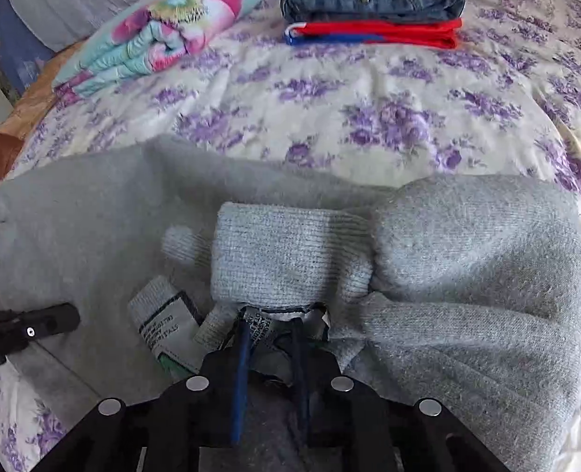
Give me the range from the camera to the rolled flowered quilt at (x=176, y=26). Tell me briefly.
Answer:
Looks like 0.301 m.
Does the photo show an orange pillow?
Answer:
no
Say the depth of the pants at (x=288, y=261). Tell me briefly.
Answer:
Roughly 0.107 m.
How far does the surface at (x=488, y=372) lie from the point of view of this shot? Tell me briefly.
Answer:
Estimated at 0.082 m.
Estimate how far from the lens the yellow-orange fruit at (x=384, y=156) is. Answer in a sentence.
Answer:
This image doesn't seem to have a yellow-orange fruit in it.
